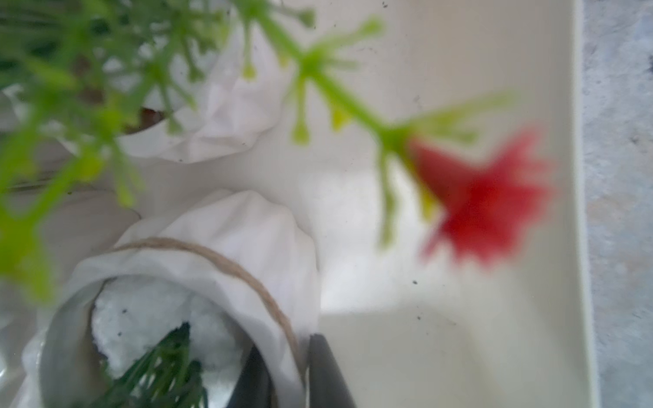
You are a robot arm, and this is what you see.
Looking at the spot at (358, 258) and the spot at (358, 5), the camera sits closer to the spot at (358, 5).
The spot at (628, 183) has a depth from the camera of 14.4 cm.
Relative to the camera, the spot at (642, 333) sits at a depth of 15.5 cm.
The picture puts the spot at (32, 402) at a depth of 8.6 cm.
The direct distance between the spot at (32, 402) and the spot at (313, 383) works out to 9.1 cm.
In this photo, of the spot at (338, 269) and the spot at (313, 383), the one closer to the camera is the spot at (313, 383).
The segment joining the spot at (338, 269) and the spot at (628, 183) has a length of 13.2 cm.
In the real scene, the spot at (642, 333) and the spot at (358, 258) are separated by 13.4 cm, point to point.
